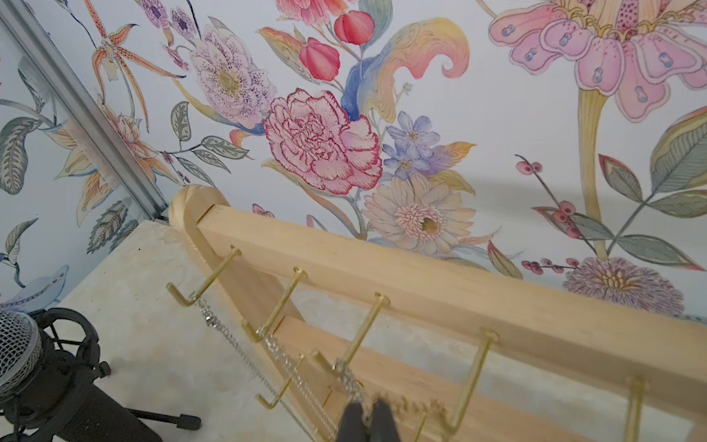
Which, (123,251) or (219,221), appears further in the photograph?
(123,251)

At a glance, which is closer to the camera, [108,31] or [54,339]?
[54,339]

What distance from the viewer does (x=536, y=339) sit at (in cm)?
12.8

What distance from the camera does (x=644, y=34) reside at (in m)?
0.238

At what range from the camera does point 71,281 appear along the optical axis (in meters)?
0.731

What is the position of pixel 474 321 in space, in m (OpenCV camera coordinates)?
(0.038, 0.028, 0.139)

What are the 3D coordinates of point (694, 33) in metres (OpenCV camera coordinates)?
(0.186, -0.095, 0.226)

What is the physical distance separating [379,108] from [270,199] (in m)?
0.263

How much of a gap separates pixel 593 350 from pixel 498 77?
22.5 centimetres

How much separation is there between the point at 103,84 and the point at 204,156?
0.595ft

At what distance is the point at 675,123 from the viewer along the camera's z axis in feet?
0.860

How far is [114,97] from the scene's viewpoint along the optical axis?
2.077 ft

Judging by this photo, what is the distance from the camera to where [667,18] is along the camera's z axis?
8.94 inches

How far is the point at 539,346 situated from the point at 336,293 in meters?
0.077

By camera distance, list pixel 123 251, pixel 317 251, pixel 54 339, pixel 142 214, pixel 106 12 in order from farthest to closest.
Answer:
pixel 142 214 → pixel 123 251 → pixel 106 12 → pixel 54 339 → pixel 317 251

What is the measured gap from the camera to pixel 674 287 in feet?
1.144

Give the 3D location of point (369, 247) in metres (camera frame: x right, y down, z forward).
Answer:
(0.006, 0.008, 0.164)

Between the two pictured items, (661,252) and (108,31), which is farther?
(108,31)

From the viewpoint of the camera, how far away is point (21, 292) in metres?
0.678

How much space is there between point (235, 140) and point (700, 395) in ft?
1.662

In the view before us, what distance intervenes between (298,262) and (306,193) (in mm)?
360

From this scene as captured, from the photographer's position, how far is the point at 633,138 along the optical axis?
28.1cm

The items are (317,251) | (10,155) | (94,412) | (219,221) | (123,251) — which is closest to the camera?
(317,251)
